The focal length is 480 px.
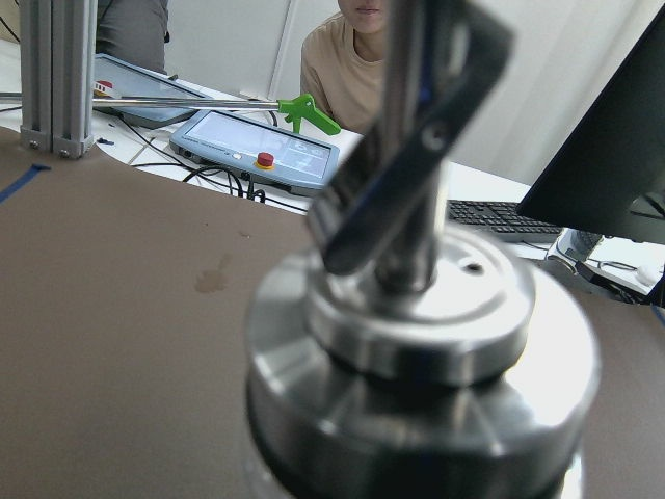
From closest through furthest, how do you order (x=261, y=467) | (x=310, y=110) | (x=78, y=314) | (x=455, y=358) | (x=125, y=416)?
(x=455, y=358)
(x=261, y=467)
(x=125, y=416)
(x=78, y=314)
(x=310, y=110)

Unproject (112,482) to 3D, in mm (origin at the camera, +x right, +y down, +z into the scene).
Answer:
(-128, 136, 278)

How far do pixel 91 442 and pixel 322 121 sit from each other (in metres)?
0.839

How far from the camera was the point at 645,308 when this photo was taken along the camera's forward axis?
0.687 m

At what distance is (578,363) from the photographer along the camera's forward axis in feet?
0.443

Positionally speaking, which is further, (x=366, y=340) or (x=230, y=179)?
(x=230, y=179)

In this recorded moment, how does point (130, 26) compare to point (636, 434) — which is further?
point (130, 26)

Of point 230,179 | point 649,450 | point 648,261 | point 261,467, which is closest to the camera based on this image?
point 261,467

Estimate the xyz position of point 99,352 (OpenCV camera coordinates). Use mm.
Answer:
(-170, 76, 348)

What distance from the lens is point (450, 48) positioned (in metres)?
0.106

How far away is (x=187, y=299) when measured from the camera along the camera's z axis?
0.420m

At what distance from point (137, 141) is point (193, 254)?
46.0cm

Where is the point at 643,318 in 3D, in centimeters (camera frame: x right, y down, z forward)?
(42.6, 9.7, 65.8)

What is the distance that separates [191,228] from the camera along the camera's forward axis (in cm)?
51.0

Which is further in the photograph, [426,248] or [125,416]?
[125,416]

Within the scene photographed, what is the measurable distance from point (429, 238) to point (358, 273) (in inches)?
0.97

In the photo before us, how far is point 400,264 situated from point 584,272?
87.7 cm

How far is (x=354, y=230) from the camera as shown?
125mm

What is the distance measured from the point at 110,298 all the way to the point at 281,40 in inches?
83.68

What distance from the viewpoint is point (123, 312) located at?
15.22 inches

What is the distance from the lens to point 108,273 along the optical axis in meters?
0.417

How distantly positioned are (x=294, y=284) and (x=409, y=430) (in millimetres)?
60

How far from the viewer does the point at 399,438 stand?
11.5cm
